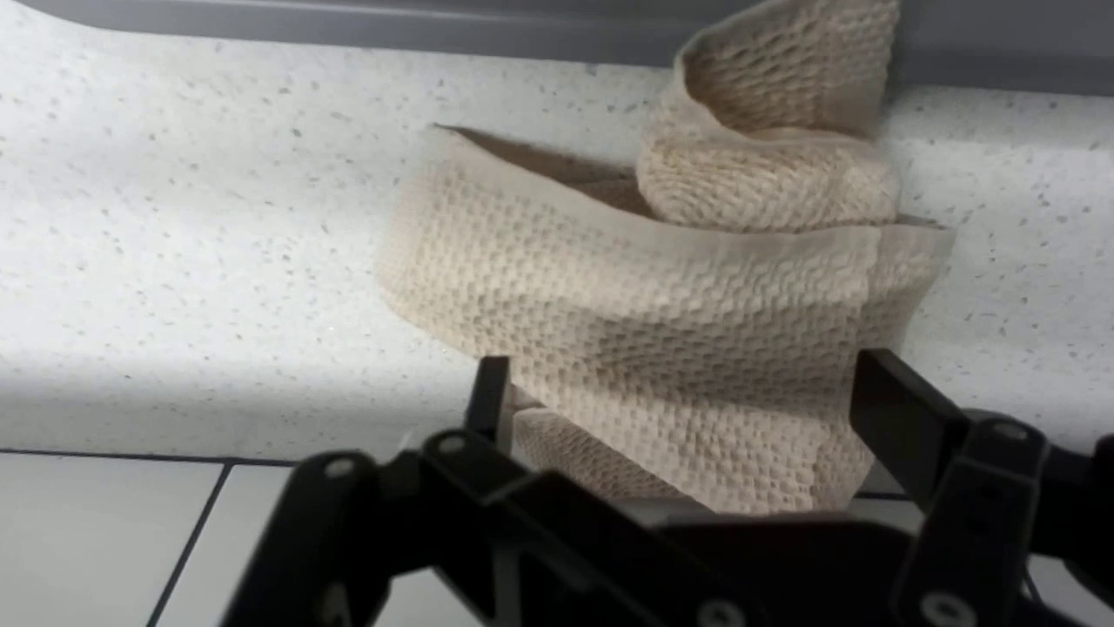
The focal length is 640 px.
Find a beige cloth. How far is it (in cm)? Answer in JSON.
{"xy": [682, 301], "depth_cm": 17.7}
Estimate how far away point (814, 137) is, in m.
0.174
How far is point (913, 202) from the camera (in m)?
0.208
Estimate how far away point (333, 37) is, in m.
0.164
